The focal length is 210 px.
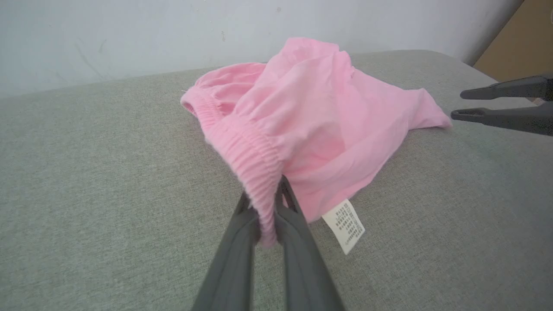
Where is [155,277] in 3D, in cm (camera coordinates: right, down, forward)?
(-7.7, 7.3, 13.3)

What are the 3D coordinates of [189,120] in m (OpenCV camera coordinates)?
(-0.094, -0.049, 0.232)

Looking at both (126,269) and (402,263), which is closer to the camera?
(126,269)

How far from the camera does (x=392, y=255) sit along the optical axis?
0.16 metres

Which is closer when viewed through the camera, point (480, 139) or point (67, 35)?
point (480, 139)

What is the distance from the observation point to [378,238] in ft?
0.54

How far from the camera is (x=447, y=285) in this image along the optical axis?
15.2 cm

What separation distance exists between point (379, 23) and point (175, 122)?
621mm

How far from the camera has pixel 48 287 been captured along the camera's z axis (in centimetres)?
12.3

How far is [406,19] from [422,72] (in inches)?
12.62

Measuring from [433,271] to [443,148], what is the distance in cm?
15.3

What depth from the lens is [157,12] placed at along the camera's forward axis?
377 mm

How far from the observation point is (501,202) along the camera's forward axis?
20.8 cm

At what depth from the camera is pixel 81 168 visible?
17.9 cm

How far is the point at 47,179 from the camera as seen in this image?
0.17 m

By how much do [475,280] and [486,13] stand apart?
1.00 m

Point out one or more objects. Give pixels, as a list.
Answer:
- waistband [255, 151]
